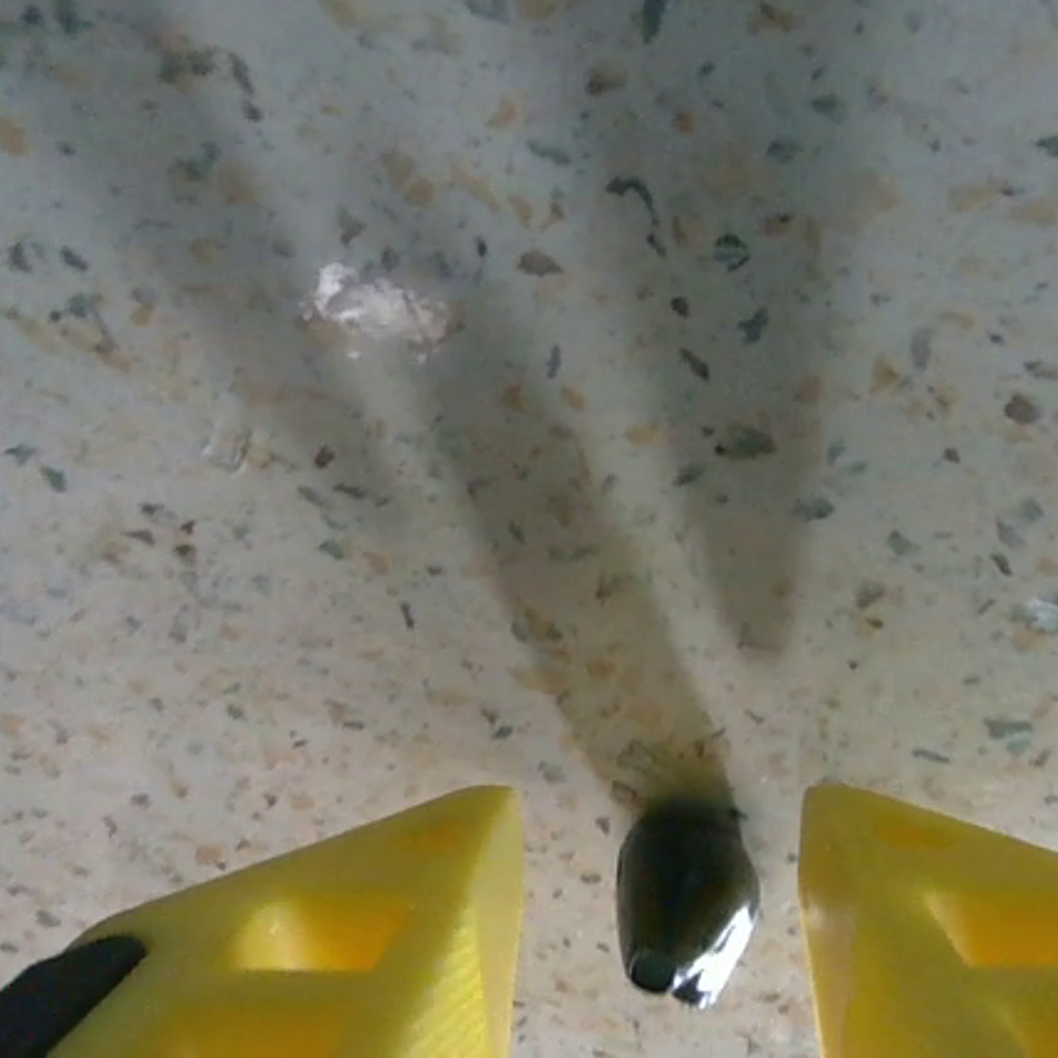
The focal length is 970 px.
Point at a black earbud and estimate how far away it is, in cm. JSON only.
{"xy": [685, 898], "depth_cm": 9.1}
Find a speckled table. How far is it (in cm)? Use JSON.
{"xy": [965, 241], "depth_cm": 6.5}
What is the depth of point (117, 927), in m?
0.065
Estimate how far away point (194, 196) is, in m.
0.071
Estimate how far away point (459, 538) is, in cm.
8.5
